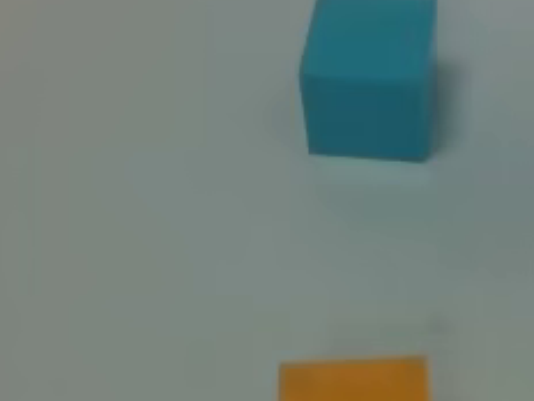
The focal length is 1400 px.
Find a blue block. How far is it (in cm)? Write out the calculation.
Position in the image: (371, 40)
Edges: (302, 73), (433, 76)
Size in the image = √((433 - 302)² + (76 - 73)²) = 131 px
Real size ≈ 4.2 cm
Depth = focal length × real size / size in the image = 1400 × 4.2 / 131 = 44.9 cm
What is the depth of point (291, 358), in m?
0.422
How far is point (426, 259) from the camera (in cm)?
44.6
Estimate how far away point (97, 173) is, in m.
0.469
